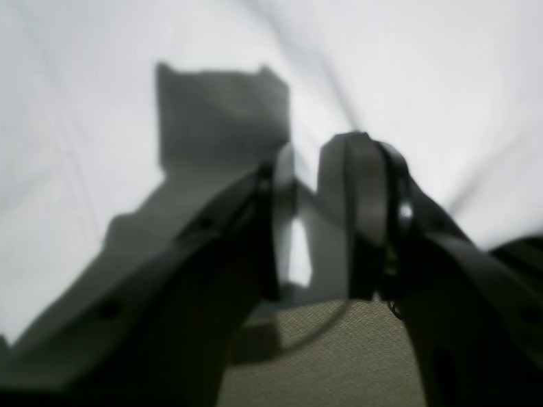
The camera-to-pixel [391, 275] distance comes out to 0.089 m.
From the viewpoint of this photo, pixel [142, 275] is 0.072 m away.
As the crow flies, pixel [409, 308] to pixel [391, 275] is 0.009 m.
